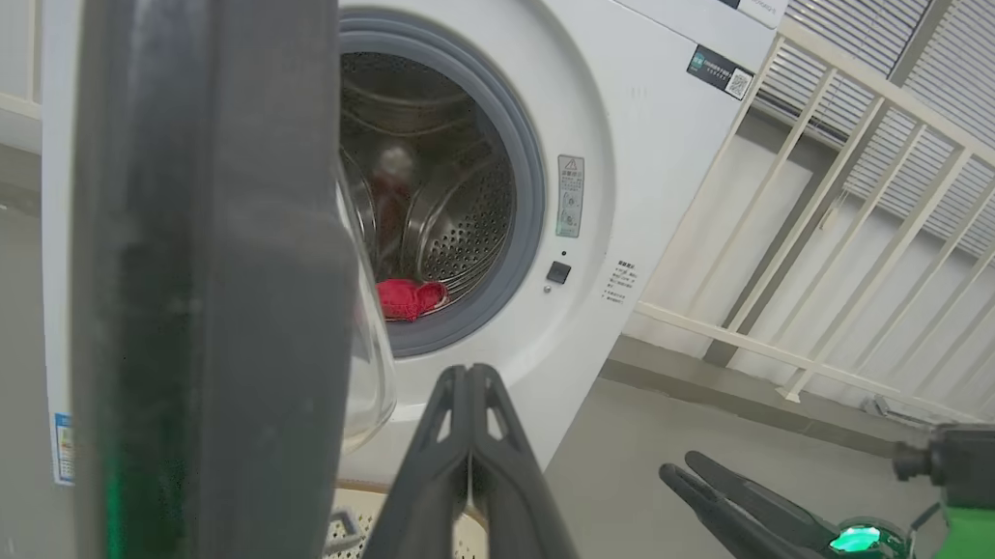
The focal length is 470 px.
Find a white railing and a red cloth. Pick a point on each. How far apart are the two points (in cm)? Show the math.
White railing: pixel (898, 382), depth ≈ 173.7 cm
Red cloth: pixel (410, 298), depth ≈ 59.8 cm
Offset across the image ≈ 171.3 cm
Depth offset = 173.7 - 59.8 = 113.9 cm
Straight-line distance = sqrt(offset across the image^2 + depth offset^2) = sqrt(171.3^2 + 113.9^2) = 205.7 cm
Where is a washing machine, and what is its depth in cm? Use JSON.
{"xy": [547, 78], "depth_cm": 43.1}
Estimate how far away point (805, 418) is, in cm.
161.9
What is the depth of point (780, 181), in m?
1.47
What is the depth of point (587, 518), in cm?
91.7
